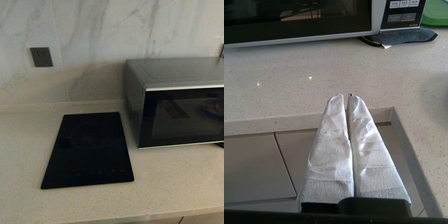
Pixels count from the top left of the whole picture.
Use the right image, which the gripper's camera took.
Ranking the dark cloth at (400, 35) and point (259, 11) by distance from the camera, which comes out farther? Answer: The dark cloth at (400, 35).
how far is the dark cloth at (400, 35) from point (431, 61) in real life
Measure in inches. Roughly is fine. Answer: 4 inches.
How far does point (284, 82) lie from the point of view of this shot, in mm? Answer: 407 millimeters.
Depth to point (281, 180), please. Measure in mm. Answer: 515 millimeters.
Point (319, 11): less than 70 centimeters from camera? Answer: Yes.
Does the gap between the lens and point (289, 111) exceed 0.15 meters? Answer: Yes.
